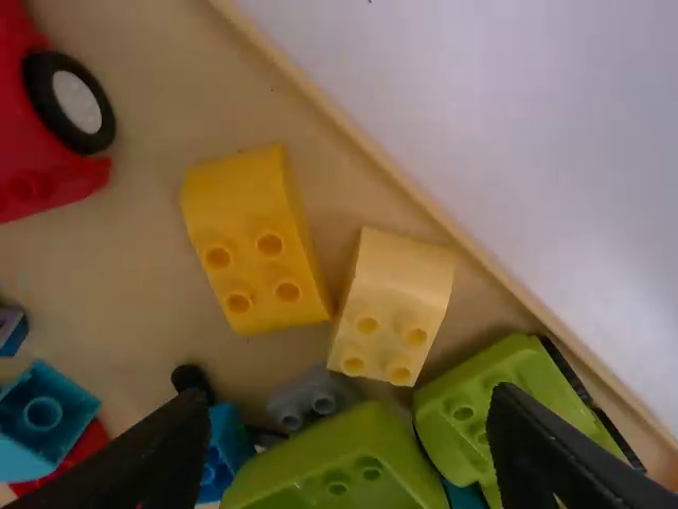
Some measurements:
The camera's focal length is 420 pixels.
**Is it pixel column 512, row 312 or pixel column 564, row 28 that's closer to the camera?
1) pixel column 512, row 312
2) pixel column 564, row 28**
2)

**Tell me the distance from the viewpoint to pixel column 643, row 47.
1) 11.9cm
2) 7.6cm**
1)

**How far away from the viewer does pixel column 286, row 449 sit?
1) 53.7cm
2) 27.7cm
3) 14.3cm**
3)

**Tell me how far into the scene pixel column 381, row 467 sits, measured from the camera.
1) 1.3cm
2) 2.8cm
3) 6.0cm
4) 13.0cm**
4)

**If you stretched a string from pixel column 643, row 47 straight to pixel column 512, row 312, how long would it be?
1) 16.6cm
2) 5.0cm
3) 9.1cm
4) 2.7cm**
3)

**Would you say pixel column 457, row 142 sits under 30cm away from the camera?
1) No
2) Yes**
2)

